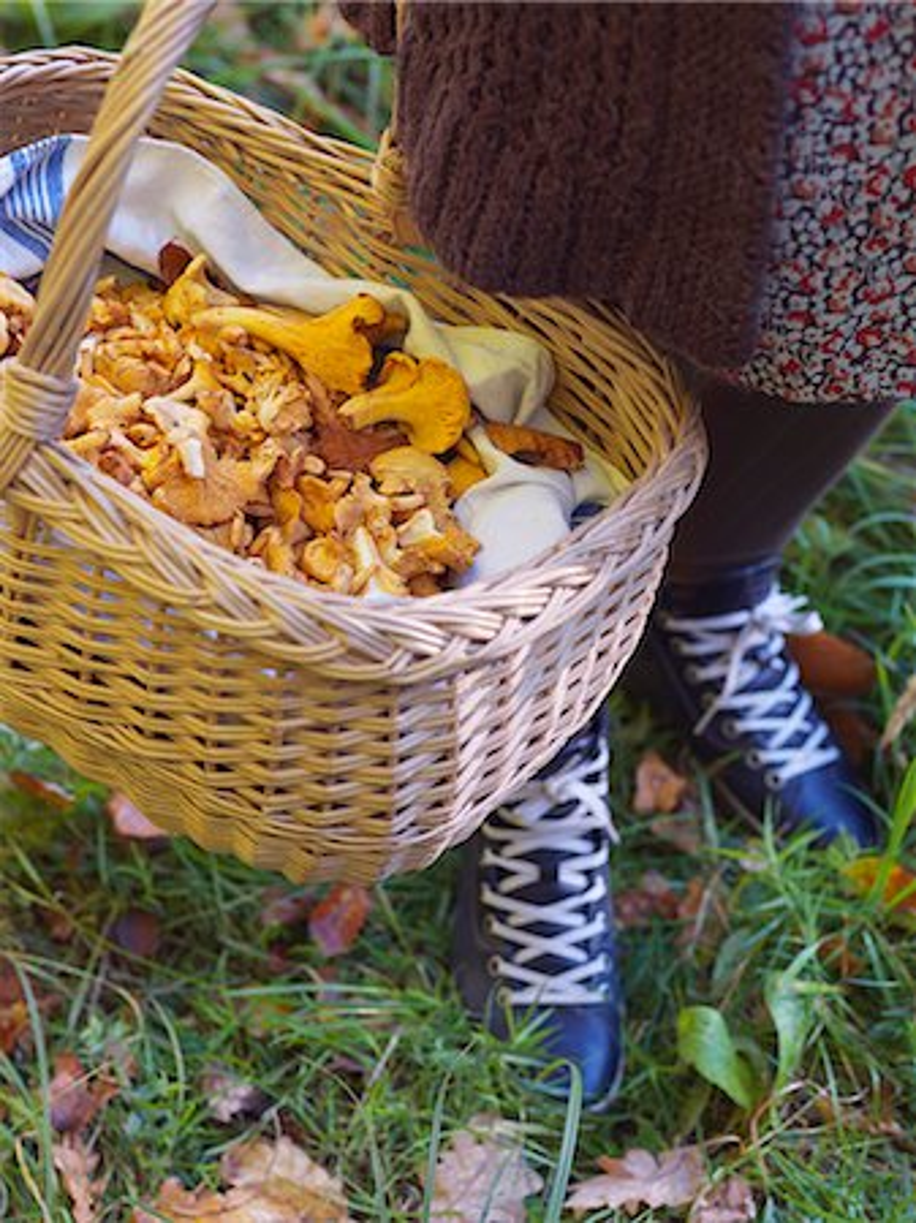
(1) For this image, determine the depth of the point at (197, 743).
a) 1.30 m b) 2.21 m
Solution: a)
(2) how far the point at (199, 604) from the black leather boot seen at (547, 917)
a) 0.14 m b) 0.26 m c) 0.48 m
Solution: c)
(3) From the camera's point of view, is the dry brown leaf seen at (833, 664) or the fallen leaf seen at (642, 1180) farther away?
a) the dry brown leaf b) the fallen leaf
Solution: a)
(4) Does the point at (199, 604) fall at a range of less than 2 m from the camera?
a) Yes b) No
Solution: a)
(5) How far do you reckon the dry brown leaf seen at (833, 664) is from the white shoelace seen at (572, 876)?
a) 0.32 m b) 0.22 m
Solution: a)
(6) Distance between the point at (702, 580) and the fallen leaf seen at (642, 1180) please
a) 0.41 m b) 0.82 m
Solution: a)
